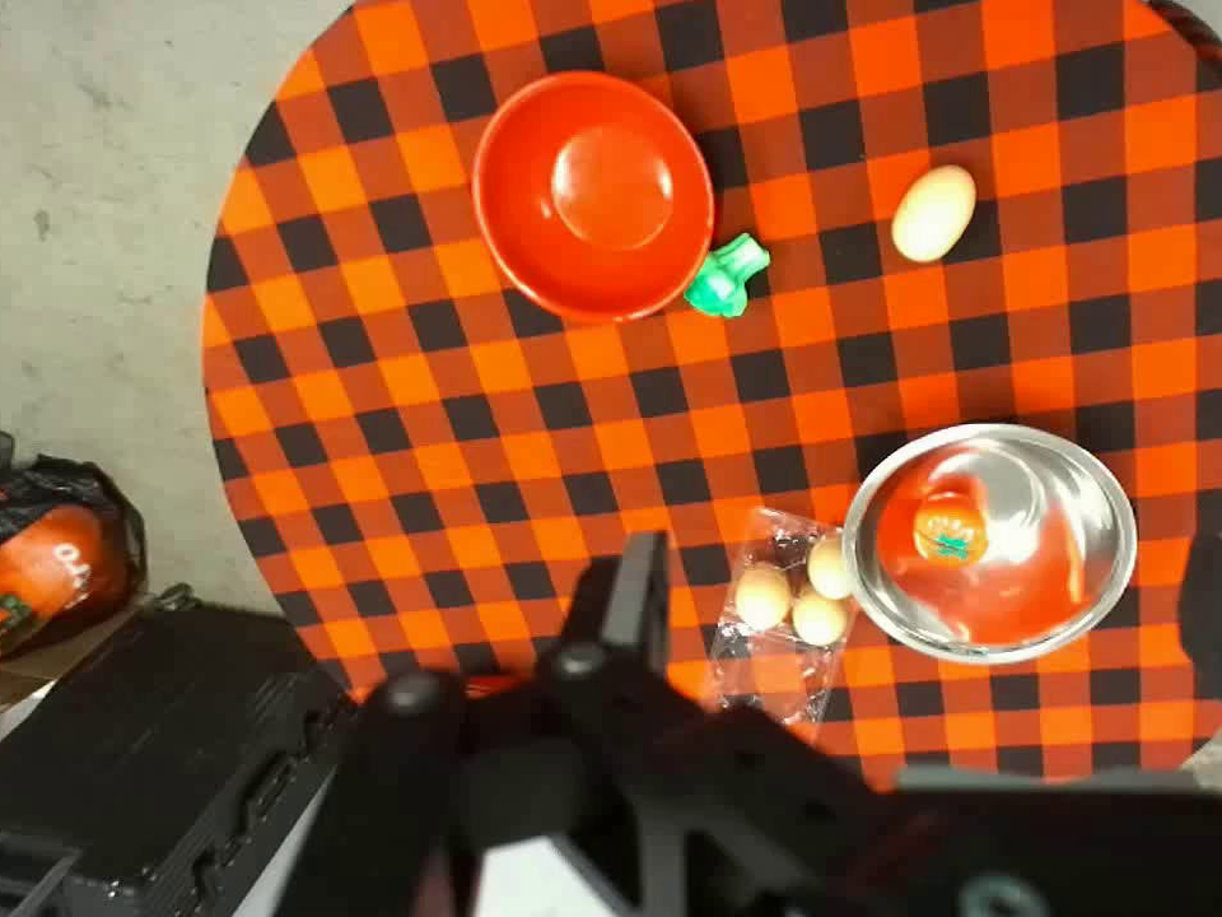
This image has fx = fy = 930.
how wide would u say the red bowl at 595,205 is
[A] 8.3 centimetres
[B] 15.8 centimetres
B
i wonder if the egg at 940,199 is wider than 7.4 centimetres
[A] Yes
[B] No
B
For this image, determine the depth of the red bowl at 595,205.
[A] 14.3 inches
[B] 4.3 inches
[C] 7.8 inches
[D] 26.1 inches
D
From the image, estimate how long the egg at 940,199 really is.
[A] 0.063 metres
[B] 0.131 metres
A
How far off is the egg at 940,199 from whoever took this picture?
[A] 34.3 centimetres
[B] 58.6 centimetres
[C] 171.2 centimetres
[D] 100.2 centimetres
B
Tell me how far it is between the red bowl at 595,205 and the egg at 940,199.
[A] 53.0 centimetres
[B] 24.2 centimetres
B
